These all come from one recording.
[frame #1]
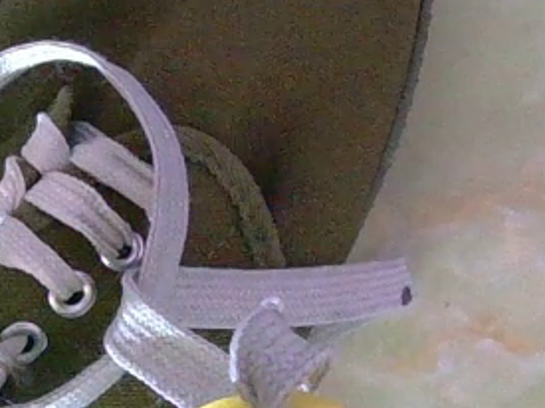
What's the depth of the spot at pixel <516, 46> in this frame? 19.0 centimeters
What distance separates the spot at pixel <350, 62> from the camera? 15.6 centimeters
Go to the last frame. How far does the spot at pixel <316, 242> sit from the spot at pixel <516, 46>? 7.7 centimeters
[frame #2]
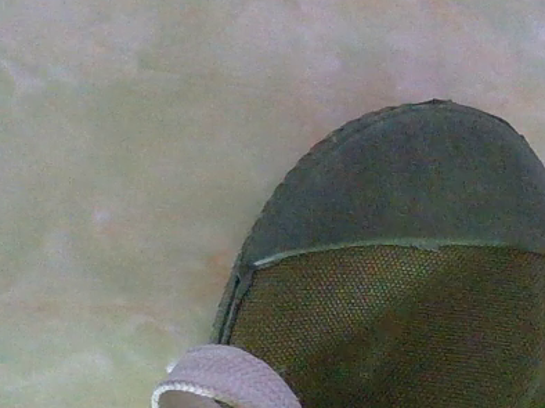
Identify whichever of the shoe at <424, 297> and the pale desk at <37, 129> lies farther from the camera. the pale desk
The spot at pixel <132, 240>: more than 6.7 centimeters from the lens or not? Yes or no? yes
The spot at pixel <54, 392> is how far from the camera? 14.2 centimeters
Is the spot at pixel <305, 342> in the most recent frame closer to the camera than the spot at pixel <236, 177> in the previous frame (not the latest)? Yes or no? yes
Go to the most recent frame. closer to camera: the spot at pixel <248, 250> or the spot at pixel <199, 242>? the spot at pixel <248, 250>
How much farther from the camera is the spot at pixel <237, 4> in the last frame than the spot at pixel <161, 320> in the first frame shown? 4.7 centimeters
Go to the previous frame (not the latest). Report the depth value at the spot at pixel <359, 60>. 15.7 centimeters
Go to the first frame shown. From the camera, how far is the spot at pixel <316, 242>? 15.7 centimeters
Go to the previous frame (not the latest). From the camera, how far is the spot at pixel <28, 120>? 16.1 centimeters
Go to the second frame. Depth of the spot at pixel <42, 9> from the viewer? 15.4 centimeters
